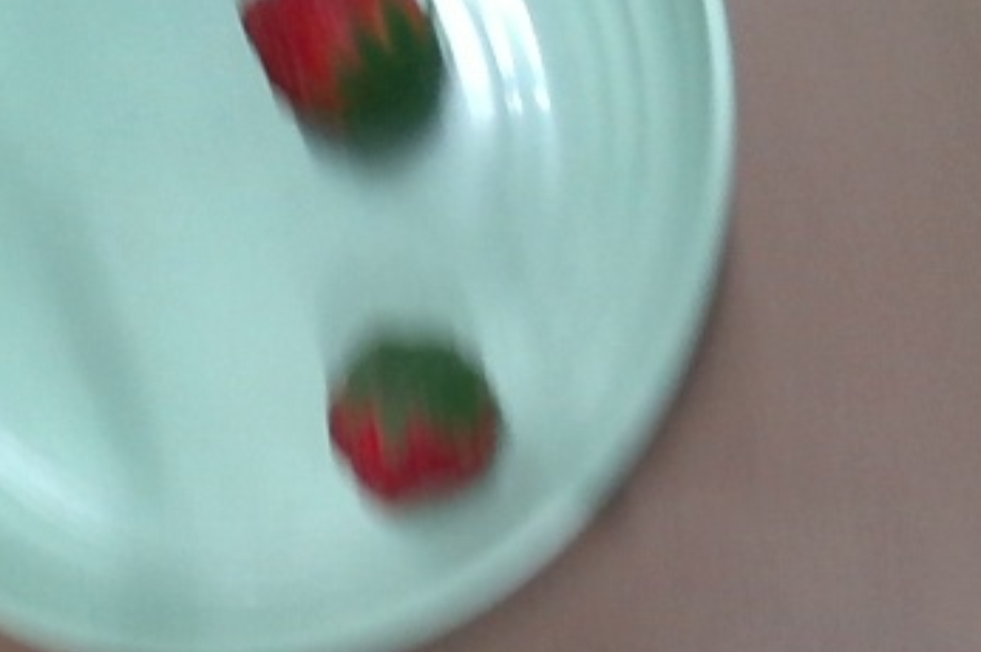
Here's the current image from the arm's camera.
Can I get the width of the strawberry at [415, 420]? Report lengths in centimetres. -> The true width of the strawberry at [415, 420] is 3.0 cm.
Depth of the plate from the viewer? Report lengths in centimetres. -> From the viewpoint of this photo, the plate is 22.6 cm away.
